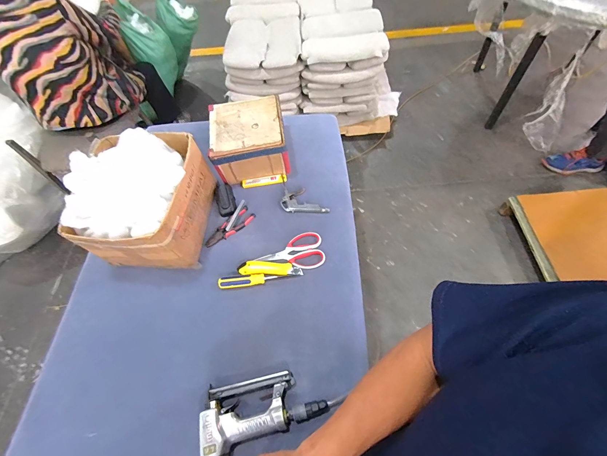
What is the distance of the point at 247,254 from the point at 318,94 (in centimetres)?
129.4

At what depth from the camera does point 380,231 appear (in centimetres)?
158.9

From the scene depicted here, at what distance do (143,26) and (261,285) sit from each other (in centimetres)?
184.9

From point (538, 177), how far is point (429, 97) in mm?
914

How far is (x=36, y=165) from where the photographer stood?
1.470 metres

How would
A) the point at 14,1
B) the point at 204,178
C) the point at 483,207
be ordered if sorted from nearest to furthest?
the point at 204,178 < the point at 14,1 < the point at 483,207

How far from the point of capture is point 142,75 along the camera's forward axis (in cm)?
169.7

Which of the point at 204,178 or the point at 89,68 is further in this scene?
the point at 89,68

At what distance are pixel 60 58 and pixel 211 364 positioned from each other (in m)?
1.465

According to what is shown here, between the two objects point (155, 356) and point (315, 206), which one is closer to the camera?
point (155, 356)

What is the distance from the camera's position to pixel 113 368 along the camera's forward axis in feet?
2.118

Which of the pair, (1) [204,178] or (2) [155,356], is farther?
(1) [204,178]

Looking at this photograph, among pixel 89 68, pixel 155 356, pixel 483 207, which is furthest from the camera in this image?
pixel 483 207

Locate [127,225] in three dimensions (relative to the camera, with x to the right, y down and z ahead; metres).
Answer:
(-0.396, -0.005, 0.643)

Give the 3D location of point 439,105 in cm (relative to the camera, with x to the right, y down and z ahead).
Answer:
(99.5, -89.2, 208.5)

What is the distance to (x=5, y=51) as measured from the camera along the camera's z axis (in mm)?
1171

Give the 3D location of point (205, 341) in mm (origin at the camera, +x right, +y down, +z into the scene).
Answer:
(-229, 265, 669)

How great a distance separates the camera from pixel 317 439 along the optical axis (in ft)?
1.218

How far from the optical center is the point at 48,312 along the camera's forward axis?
5.381ft

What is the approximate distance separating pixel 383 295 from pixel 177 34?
7.376 feet

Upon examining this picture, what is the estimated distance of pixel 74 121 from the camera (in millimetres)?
1443

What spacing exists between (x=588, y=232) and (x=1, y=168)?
289.7cm

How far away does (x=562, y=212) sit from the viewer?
1352 mm
